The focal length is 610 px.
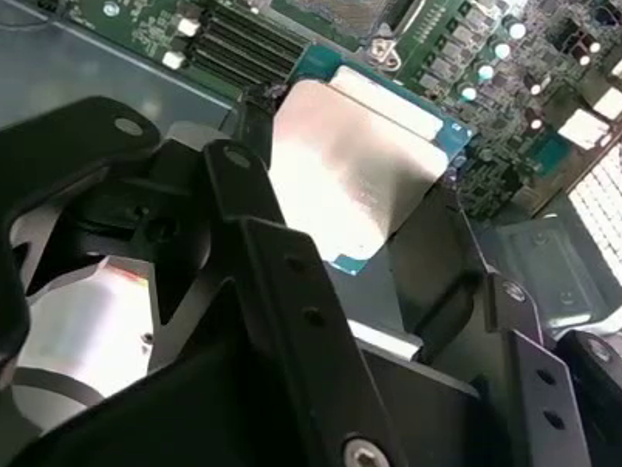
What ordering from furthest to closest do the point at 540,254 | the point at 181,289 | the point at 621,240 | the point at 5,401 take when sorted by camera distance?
1. the point at 540,254
2. the point at 621,240
3. the point at 181,289
4. the point at 5,401

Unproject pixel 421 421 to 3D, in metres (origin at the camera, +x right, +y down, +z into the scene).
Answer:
(0.015, 0.025, 0.084)

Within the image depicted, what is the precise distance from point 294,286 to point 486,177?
318 mm

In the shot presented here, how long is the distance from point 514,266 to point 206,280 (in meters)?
0.254

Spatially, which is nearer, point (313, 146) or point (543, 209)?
point (313, 146)

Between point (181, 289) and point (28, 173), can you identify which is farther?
point (181, 289)

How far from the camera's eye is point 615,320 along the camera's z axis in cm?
26.6

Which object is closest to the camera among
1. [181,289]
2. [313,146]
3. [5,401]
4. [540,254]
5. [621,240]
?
[5,401]

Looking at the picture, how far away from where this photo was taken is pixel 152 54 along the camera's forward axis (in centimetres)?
33.1

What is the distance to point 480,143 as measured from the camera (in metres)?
0.364

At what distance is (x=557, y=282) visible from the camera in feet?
0.982

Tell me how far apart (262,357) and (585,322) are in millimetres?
238

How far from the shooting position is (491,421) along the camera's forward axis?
89 millimetres

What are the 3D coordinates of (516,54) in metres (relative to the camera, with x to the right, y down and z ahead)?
(0.111, -0.097, 0.330)

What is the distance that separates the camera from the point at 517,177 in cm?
36.2

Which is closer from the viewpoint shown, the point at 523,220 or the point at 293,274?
the point at 293,274

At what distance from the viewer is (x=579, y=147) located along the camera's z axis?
345 mm

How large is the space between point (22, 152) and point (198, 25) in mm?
239

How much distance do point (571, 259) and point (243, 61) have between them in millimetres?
199

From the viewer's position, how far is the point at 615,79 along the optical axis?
32.0cm

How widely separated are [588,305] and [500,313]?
188 mm

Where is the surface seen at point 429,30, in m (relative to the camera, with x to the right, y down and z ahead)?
(0.063, -0.108, 0.320)

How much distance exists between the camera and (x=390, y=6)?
0.312 metres
